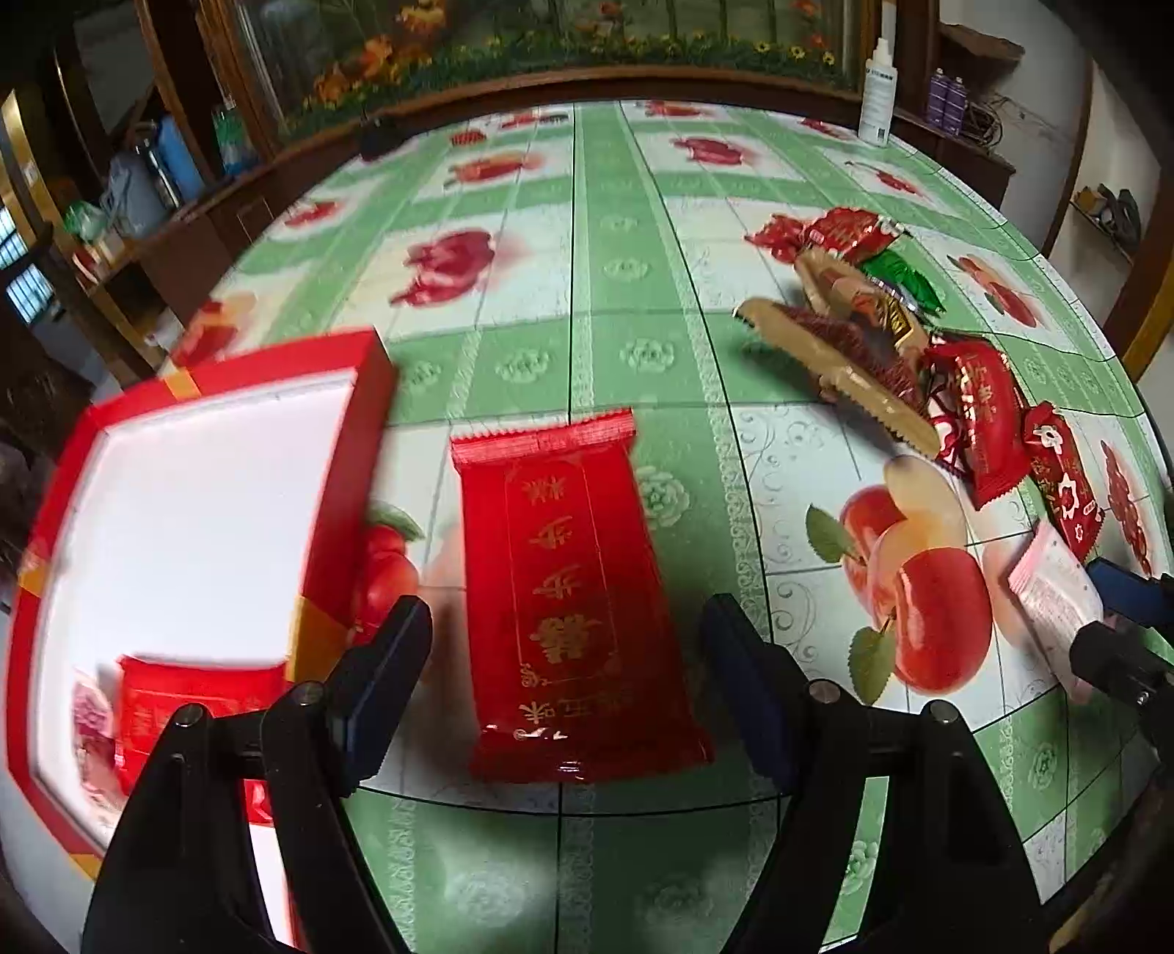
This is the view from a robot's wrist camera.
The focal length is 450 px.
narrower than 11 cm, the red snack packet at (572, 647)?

yes

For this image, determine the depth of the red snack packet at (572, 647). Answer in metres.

About 0.109 m from the camera.

